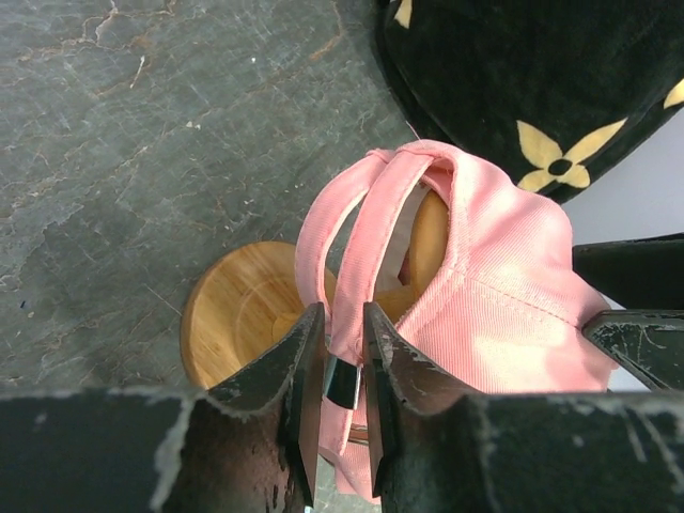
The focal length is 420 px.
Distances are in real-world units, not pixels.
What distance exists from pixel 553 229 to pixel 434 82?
0.367 m

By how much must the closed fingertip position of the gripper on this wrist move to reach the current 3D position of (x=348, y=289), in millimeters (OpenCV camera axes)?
(2, -6, 13)

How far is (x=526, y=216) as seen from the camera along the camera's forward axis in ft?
0.574

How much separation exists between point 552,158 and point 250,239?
38.7 centimetres

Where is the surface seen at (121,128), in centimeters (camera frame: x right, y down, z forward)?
(-17.0, -9.5, 30.9)

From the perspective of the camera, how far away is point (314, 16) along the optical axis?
483mm

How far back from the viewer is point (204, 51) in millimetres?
373

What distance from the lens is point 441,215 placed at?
172 mm

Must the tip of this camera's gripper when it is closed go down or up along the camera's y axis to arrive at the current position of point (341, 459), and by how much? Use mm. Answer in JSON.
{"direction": "down", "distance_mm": 72}

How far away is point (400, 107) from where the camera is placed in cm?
55.4

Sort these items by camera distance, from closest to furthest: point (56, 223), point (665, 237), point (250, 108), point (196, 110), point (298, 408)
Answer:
point (298, 408) → point (665, 237) → point (56, 223) → point (196, 110) → point (250, 108)

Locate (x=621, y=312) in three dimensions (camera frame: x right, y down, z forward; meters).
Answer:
(0.107, 0.022, 0.162)

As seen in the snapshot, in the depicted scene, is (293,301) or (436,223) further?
(293,301)

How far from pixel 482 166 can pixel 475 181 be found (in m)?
0.010

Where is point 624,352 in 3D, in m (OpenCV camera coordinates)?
(0.110, 0.038, 0.164)

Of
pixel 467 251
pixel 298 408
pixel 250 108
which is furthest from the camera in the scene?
pixel 250 108

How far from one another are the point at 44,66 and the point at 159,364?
0.724 feet

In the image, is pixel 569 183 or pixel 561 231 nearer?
pixel 561 231

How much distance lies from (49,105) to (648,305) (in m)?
0.389

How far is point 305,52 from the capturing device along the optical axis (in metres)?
0.460

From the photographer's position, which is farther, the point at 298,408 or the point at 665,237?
the point at 665,237

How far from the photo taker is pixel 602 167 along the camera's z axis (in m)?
0.553

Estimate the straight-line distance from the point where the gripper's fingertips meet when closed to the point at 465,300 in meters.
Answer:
0.048

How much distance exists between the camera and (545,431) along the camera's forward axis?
3.1cm

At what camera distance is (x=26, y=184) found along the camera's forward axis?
0.860ft

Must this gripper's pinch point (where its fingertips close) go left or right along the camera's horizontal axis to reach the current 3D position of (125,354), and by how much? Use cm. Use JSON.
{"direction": "left", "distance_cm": 14.8}

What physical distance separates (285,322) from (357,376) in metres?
0.178
